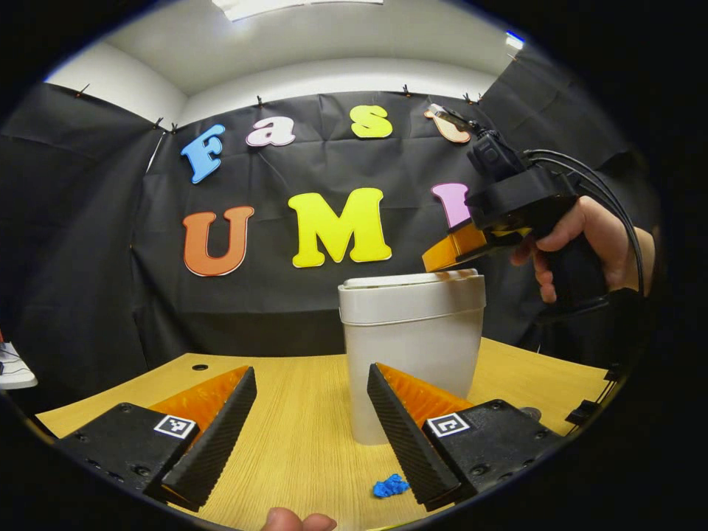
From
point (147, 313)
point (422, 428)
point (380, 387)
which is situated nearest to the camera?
point (422, 428)

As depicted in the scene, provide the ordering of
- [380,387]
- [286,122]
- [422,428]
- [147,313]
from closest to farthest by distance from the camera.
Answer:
[422,428] < [380,387] < [147,313] < [286,122]

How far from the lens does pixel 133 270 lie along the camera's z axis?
2.005 ft

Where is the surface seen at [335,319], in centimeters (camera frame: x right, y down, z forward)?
(-5.5, 19.8, 73.7)

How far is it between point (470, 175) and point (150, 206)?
1328 mm

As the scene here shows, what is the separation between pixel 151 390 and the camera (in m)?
0.323

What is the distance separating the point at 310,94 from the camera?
88.6 cm

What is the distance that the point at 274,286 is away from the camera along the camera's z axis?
2.418ft

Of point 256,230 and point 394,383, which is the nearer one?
point 394,383

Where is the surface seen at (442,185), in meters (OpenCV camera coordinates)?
(0.367, -0.360, 0.851)

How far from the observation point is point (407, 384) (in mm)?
116

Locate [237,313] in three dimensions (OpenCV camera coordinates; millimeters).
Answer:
(-381, 181, 697)

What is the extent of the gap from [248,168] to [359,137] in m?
0.484

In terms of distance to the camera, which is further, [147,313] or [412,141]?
[412,141]

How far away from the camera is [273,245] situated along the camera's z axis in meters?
0.764

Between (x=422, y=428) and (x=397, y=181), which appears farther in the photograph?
(x=397, y=181)

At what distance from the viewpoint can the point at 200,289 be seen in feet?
2.267

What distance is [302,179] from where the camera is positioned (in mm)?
818

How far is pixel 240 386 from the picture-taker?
10.4cm

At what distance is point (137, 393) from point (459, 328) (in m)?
0.668

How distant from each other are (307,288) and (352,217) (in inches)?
12.73

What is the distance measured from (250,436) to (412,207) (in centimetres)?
90.3

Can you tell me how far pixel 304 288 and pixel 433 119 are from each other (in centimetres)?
107.6
